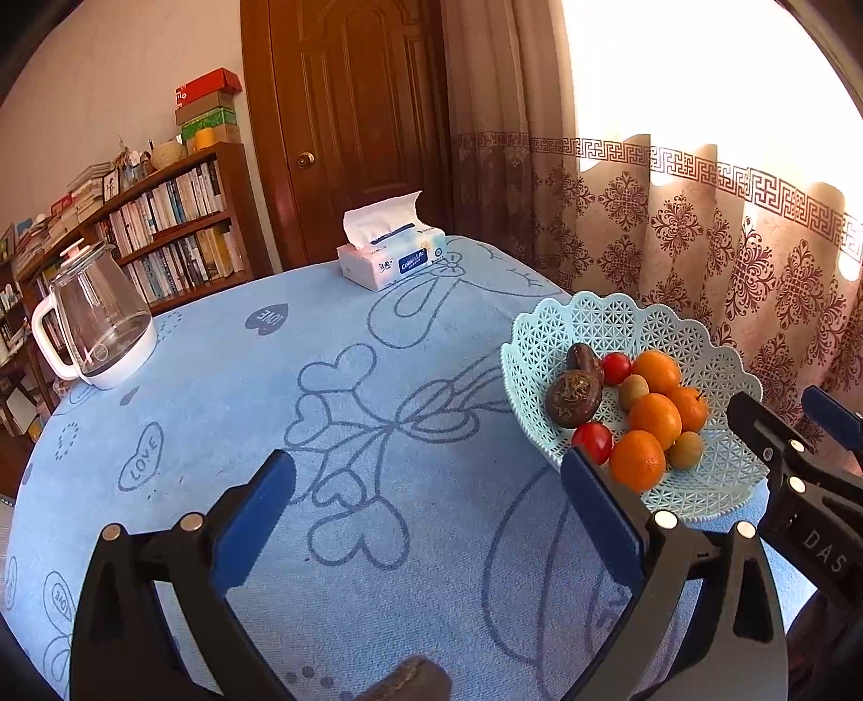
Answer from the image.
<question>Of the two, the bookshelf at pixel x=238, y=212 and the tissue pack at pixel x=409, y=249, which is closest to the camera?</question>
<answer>tissue pack</answer>
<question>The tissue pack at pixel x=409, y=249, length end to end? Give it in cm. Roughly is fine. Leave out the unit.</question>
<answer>15</answer>
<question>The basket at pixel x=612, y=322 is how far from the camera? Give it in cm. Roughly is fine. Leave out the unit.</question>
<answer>27</answer>
